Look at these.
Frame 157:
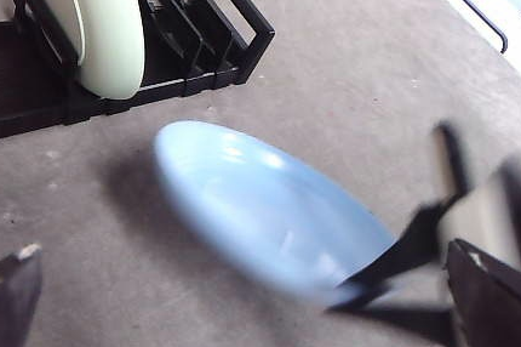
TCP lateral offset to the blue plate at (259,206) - 1.1 centimetres to the right.
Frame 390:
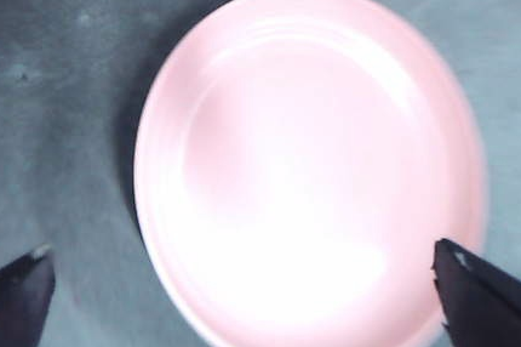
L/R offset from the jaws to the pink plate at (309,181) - 3.5 centimetres to the right.
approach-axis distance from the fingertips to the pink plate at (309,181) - 17.4 centimetres.
